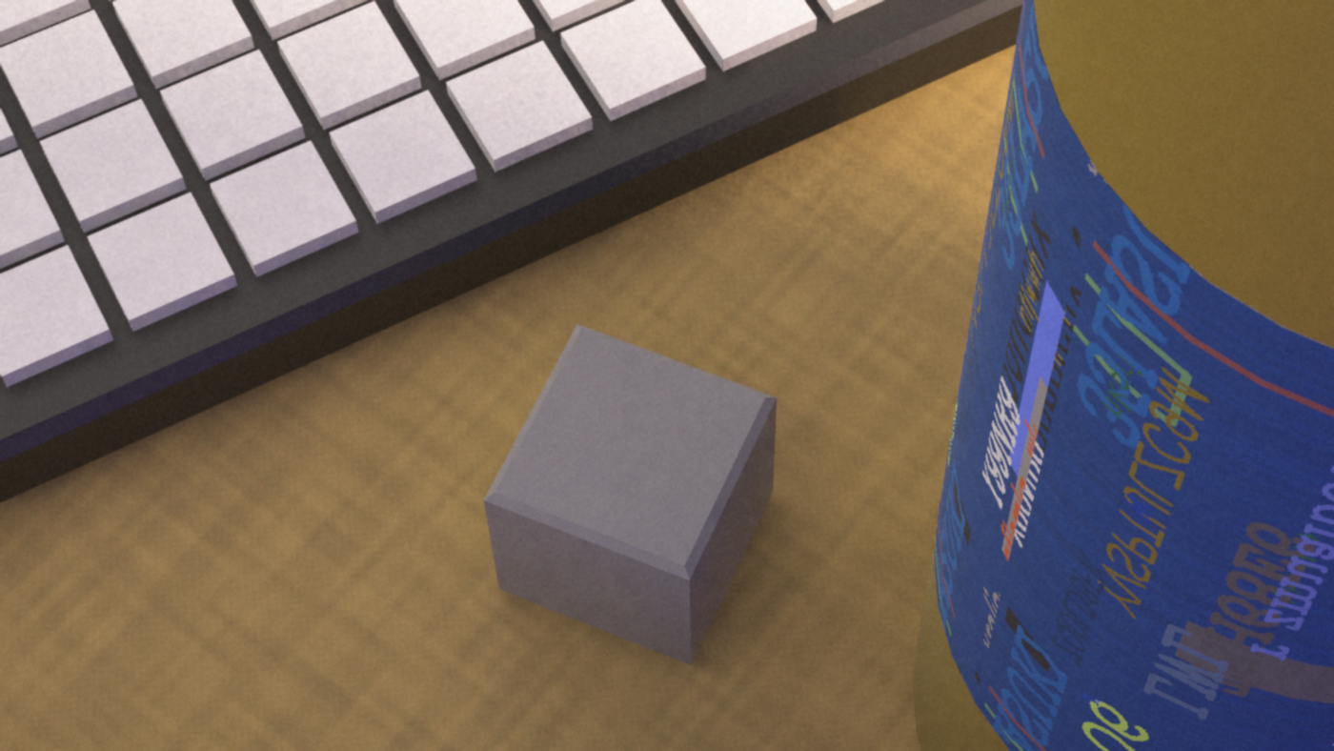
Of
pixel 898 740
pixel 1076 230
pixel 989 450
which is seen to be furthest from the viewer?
pixel 898 740

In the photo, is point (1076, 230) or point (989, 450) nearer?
point (1076, 230)

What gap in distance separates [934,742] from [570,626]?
54 mm

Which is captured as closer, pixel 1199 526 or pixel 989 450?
pixel 1199 526

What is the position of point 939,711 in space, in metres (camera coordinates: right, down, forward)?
(0.034, 0.042, 0.319)

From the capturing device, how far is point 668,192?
0.379m

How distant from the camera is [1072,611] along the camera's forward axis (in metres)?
0.257

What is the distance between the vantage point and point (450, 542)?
1.166ft

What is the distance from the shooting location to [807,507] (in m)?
0.357

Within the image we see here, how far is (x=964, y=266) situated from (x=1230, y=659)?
14.1 cm

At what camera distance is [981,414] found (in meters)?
0.259

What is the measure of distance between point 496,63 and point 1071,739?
148mm

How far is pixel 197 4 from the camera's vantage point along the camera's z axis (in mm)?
383

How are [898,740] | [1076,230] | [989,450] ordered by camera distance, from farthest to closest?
[898,740] → [989,450] → [1076,230]

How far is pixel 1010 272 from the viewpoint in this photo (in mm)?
235

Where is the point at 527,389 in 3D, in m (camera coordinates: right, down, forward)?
(-0.020, 0.002, 0.368)

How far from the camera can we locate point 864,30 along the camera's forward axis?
0.382m

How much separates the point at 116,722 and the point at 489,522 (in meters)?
0.059

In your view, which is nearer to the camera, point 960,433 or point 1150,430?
point 1150,430

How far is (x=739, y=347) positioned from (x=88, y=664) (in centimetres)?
10.3

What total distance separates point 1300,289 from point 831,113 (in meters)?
0.197

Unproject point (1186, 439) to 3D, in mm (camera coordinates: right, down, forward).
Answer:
(45, 6, 217)

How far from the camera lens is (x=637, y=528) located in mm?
323
